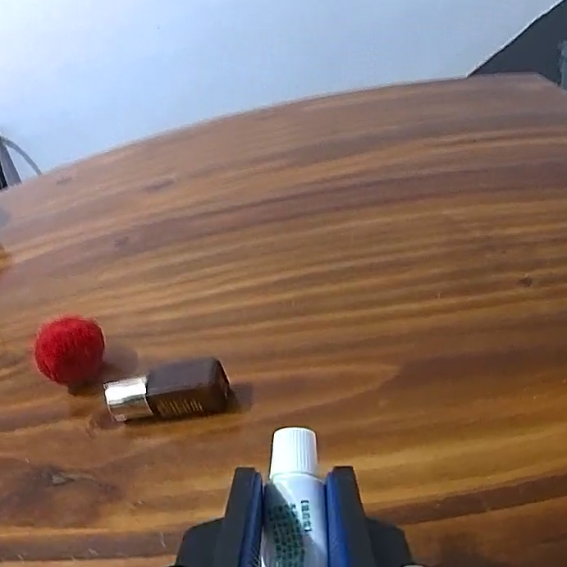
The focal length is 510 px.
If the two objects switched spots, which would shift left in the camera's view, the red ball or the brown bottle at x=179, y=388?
The brown bottle
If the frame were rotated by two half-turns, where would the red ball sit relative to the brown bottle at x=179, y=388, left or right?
Left
